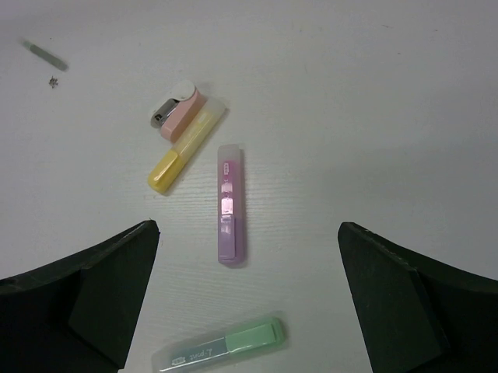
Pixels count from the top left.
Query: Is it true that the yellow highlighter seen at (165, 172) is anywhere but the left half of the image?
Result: no
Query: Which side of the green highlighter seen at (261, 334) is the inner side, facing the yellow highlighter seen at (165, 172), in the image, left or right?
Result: left
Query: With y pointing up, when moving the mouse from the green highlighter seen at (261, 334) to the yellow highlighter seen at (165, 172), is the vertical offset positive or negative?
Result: positive
